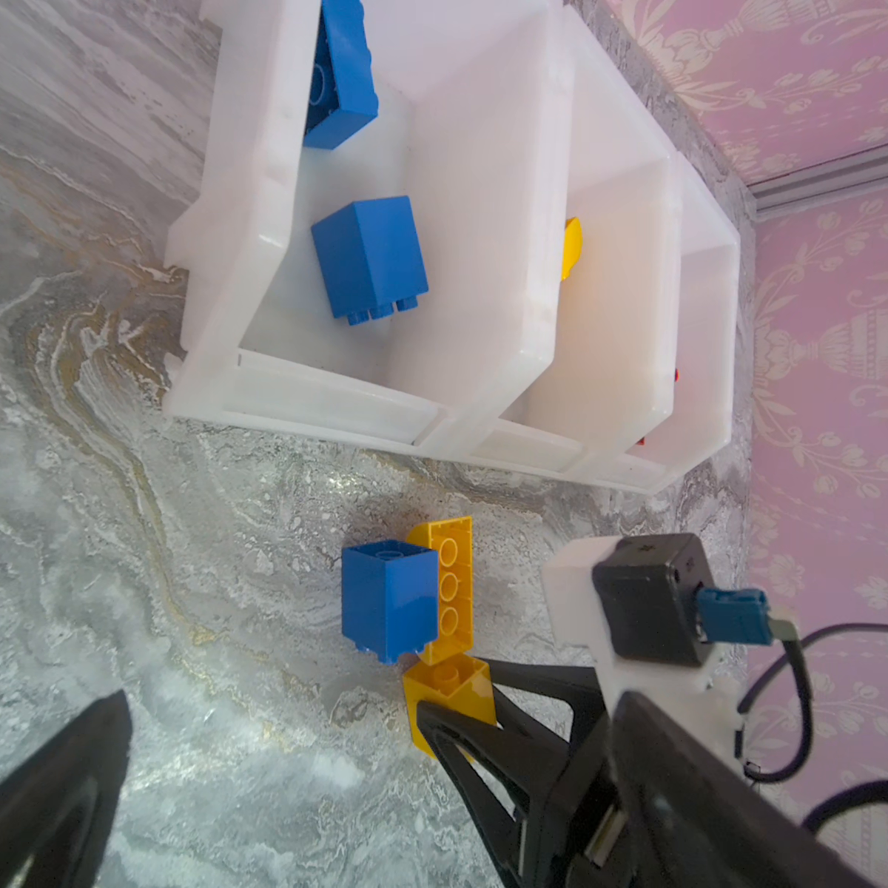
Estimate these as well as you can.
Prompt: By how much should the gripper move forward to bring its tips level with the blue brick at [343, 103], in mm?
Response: About 162 millimeters.

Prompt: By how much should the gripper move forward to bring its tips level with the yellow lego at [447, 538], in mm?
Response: About 142 millimeters.

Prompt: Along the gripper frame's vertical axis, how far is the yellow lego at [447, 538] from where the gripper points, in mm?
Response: Down by 69 millimeters.

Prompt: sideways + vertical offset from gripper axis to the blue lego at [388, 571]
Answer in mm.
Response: Right by 7 millimeters, down by 54 millimeters.

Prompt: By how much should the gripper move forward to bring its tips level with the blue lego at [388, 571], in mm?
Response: About 101 millimeters.

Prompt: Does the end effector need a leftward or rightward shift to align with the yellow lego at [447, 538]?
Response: Right.

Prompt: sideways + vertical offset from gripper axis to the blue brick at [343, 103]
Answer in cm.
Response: Left by 1.0 centimeters, up by 10.9 centimeters.

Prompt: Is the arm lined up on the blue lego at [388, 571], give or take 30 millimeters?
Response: No.

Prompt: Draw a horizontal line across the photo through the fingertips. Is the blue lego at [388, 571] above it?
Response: Yes.

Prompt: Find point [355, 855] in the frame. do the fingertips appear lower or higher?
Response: Higher.

